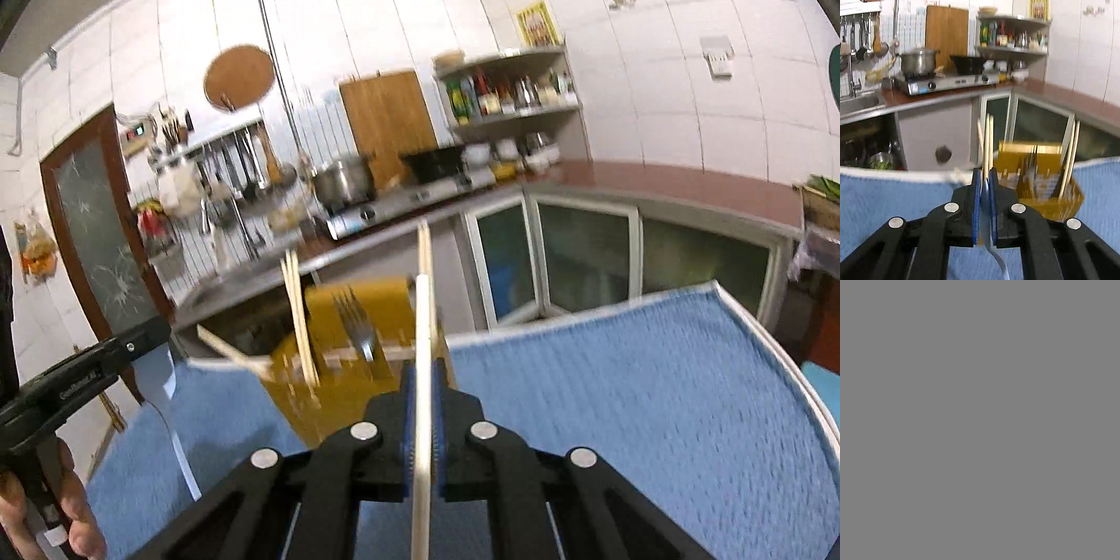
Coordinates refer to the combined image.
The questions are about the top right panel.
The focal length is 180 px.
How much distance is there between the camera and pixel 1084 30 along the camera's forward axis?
118.3 cm

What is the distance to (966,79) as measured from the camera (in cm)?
115.6

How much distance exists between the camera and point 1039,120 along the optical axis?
50.95 inches

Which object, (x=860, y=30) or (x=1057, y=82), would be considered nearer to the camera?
(x=860, y=30)

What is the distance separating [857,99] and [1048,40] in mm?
1774

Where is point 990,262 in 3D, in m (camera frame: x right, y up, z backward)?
(0.017, -0.205, -0.248)

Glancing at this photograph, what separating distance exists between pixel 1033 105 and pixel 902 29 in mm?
1208

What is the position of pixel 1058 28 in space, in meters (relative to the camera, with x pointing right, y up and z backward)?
(0.768, 1.085, -1.377)

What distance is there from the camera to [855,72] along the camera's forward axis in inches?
40.17

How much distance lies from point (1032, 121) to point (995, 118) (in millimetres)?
294

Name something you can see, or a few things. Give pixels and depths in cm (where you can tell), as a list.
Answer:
- kitchen counter (1071, 101): 112.0 cm
- metal utensil (999, 260)
- steel pot (919, 61): 100.5 cm
- spice shelf (1013, 38): 155.1 cm
- yellow utensil rack (1042, 177): 29.1 cm
- blue towel (854, 220): 27.4 cm

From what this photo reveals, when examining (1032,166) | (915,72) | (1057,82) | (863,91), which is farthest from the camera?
(1057,82)

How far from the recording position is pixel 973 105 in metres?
1.276

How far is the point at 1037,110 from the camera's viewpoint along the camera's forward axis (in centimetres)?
126.7

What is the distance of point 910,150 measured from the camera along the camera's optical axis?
107.6 centimetres

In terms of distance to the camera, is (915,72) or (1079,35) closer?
(915,72)

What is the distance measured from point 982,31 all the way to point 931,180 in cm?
164.8

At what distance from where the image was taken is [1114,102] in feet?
3.951
